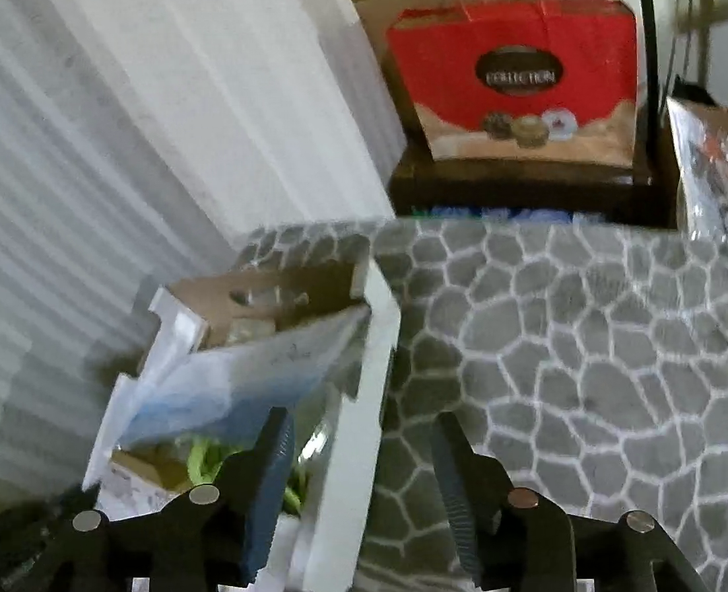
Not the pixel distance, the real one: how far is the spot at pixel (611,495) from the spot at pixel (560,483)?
I get 2.9 centimeters.
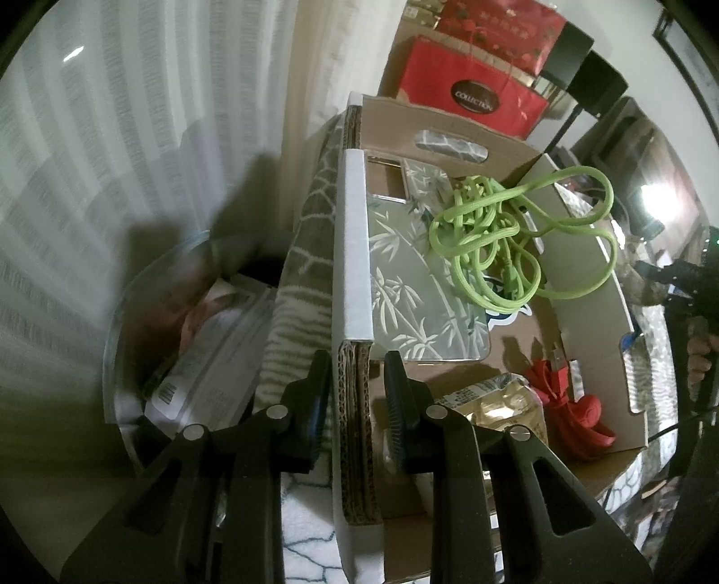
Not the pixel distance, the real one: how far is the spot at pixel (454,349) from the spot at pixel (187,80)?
I get 31.7 centimeters.
